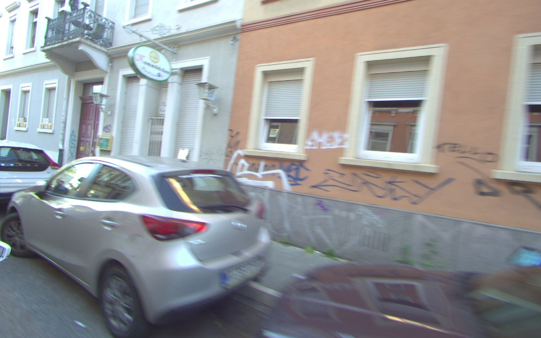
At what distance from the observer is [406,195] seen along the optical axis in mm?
4561

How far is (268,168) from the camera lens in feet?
19.4

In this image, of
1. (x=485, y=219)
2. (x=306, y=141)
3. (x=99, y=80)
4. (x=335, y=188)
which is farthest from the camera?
(x=99, y=80)

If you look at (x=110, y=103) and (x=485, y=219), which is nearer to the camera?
(x=485, y=219)

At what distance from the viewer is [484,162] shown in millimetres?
4069

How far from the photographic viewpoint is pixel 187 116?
298 inches

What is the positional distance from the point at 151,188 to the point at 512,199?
15.3 feet

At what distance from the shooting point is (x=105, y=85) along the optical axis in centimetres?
943

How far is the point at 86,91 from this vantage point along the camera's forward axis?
11.0 m

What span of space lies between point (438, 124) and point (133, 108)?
330 inches

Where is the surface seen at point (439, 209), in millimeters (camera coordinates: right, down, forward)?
(2611, 486, 4328)

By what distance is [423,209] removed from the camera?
14.6 ft

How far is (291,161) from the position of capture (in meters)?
5.66

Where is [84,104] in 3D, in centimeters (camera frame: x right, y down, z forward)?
(-723, -270, 1078)

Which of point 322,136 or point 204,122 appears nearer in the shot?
point 322,136

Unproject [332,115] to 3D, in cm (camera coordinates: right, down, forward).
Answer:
(114, -111, 526)

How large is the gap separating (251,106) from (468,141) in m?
4.10

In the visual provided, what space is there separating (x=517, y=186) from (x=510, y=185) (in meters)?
0.07

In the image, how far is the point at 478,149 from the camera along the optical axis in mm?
4129

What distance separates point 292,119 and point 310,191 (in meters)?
1.58

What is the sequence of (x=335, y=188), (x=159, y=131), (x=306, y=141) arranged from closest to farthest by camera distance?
(x=335, y=188) → (x=306, y=141) → (x=159, y=131)

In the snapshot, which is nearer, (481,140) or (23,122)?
(481,140)

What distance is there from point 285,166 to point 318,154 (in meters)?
0.74
